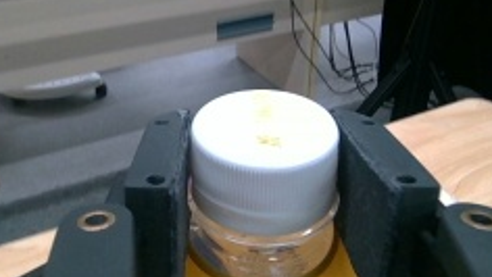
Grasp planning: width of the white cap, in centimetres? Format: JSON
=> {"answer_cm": 3}
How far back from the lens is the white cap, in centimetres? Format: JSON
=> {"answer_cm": 9}
